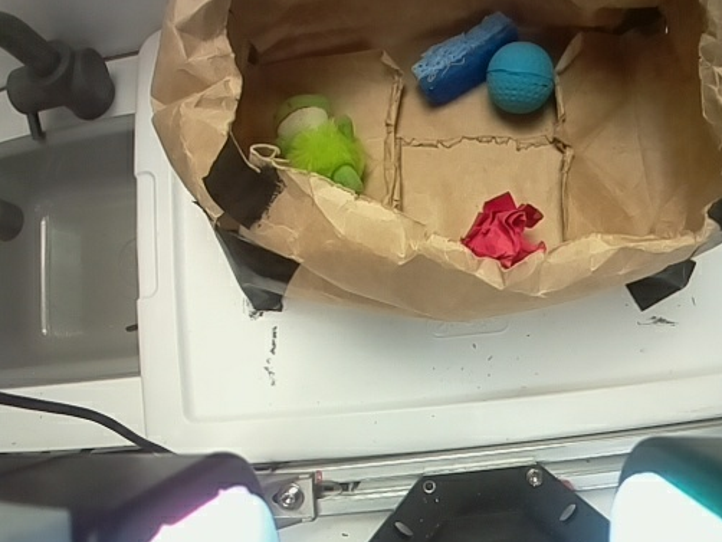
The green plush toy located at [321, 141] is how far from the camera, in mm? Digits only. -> 269
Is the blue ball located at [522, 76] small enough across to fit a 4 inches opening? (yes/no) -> Yes
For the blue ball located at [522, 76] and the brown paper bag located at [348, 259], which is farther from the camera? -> blue ball
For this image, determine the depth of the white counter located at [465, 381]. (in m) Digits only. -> 0.287
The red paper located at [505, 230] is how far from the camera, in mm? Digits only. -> 257
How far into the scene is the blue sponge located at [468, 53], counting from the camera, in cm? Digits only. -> 27.9
